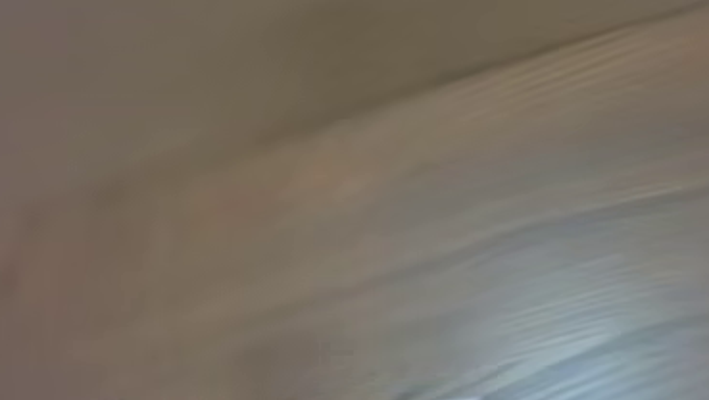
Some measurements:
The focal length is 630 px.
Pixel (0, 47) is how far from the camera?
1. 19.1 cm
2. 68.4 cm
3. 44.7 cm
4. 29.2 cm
3

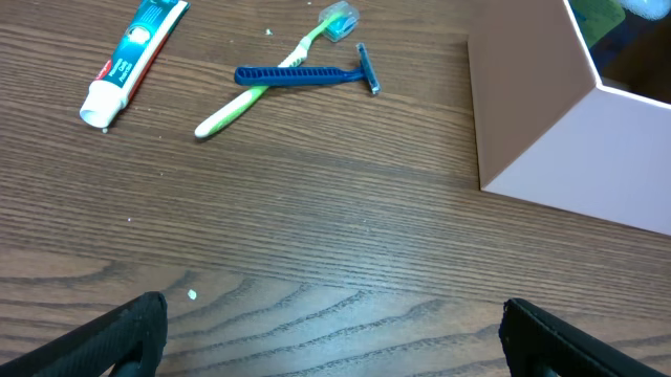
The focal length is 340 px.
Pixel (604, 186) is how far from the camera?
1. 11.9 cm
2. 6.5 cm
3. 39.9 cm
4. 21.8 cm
4

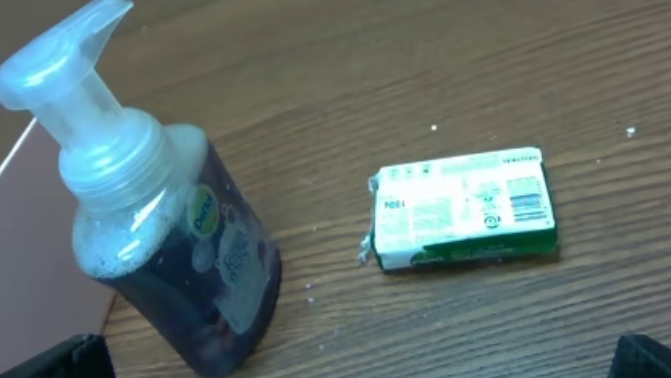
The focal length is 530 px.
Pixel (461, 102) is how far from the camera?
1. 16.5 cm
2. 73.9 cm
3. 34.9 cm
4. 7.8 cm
3

